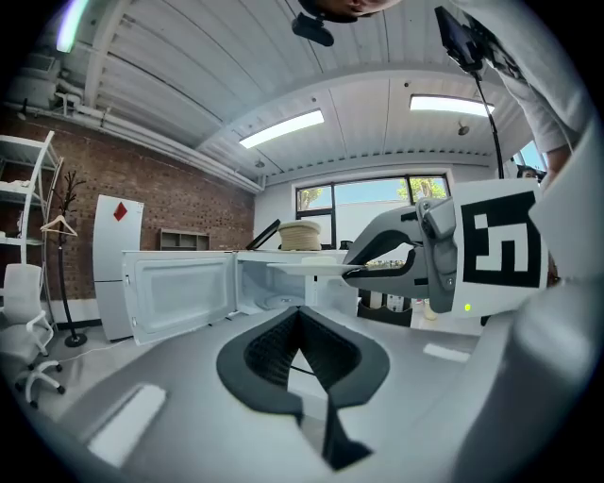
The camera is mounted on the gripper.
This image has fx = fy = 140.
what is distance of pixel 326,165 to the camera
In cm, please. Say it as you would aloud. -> two hundred seventy-five centimetres
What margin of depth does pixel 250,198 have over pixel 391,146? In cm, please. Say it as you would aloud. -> one hundred twenty-nine centimetres
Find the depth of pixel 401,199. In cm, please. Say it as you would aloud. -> two hundred forty-two centimetres
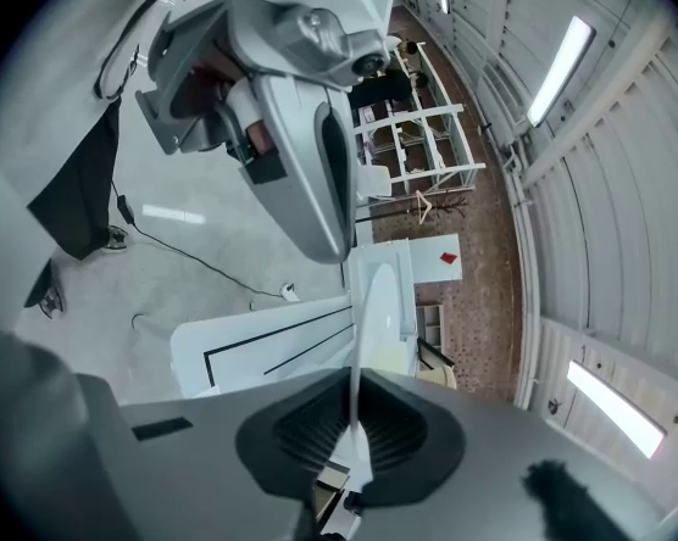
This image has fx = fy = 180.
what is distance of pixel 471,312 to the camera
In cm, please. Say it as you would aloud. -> two hundred ten centimetres
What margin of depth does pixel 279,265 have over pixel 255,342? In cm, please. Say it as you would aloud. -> one hundred seven centimetres
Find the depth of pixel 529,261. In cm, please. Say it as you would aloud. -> one hundred fifty-seven centimetres
